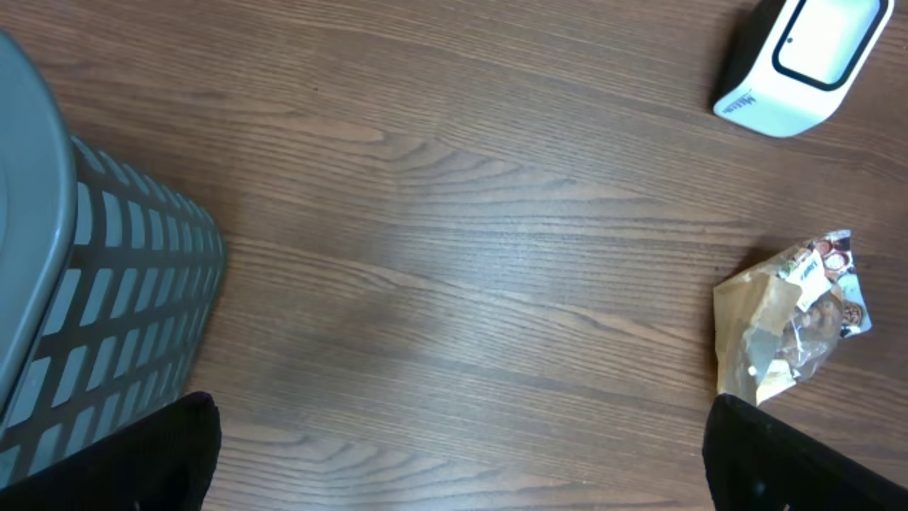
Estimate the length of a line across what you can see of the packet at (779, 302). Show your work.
Actual size ≈ 11.5 cm
Opposite edges: (760, 264), (814, 372)
Apparent size = √((814 - 760)² + (372 - 264)²) = 121 px
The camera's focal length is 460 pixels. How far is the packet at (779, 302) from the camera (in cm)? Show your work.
Depth = focal length × actual size / apparent size = 460 × 11.5 / 121 = 43.7 cm
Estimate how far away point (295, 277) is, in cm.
41.6
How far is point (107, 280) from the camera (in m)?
0.211
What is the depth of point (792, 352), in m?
0.417
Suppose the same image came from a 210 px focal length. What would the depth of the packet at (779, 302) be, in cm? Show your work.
Depth = focal length × actual size / apparent size = 210 × 11.5 / 121 = 20.0 cm
